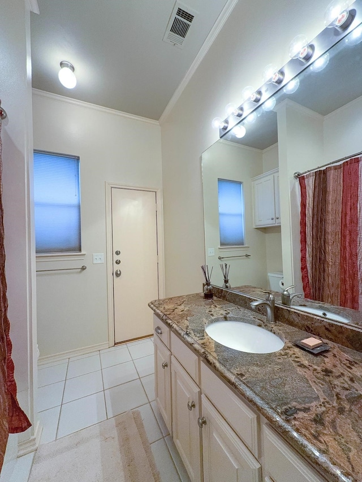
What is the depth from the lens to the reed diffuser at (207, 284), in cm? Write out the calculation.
Opposite edges: (206, 265), (207, 299)
Real size across the line of sight ≈ 27.0 cm
Size in the image = √((207 − 206)² + (299 − 265)²) = 34 px
Focal length ≈ 200 px
Distance from the camera = focal length × real size / size in the image = 200 × 27.0 / 34 = 158.8 cm
